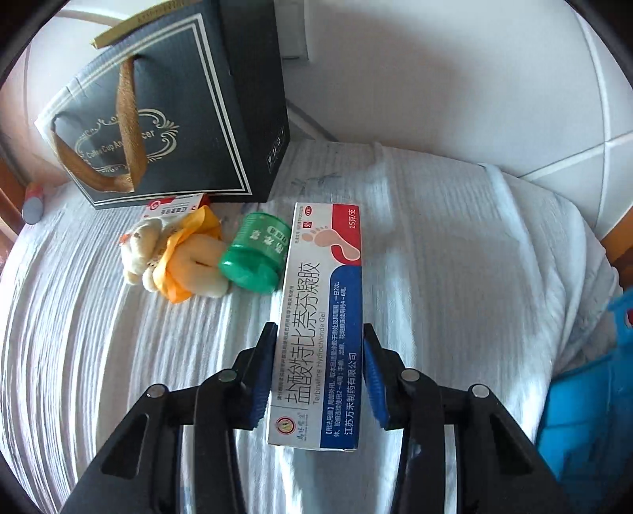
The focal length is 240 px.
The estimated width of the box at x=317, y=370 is 3.8 centimetres.
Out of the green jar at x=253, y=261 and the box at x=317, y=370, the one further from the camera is the green jar.
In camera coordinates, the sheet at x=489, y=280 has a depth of 16.7 centimetres.
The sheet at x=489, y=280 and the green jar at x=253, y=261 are 18.5 centimetres apart.
